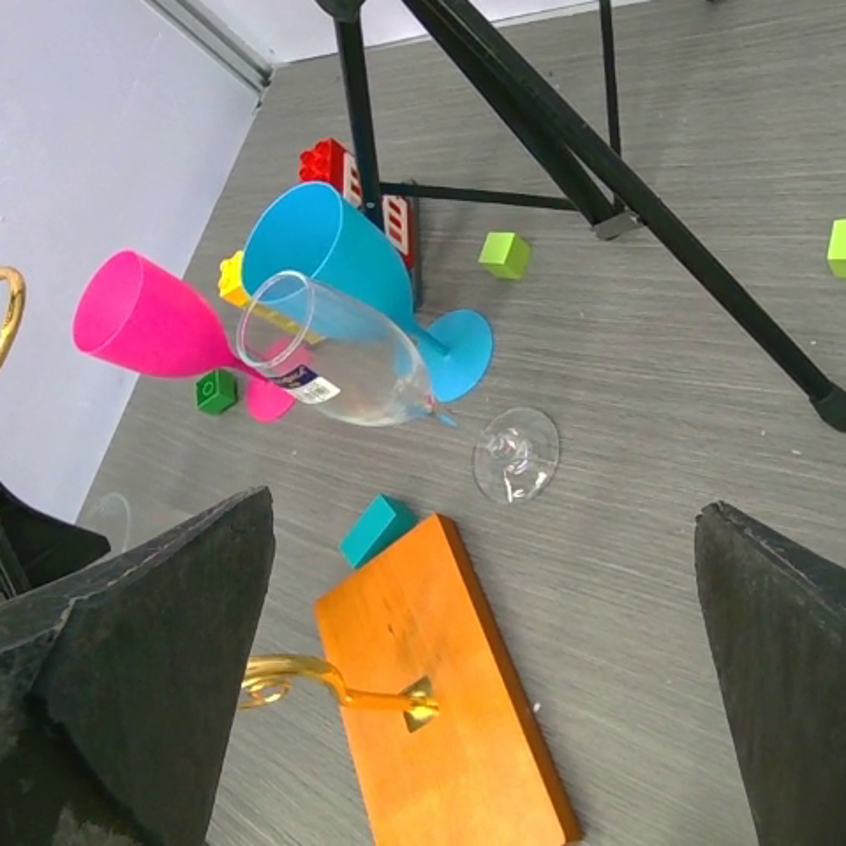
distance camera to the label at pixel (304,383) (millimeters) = 350
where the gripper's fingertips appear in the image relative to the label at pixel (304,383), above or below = below
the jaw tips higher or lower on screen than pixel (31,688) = higher
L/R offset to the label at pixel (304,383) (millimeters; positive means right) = -84
